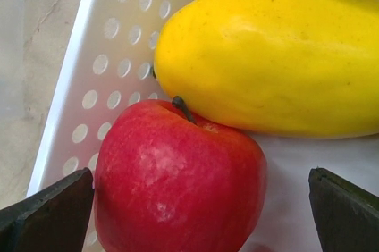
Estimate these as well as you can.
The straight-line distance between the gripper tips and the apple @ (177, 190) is 16 mm.
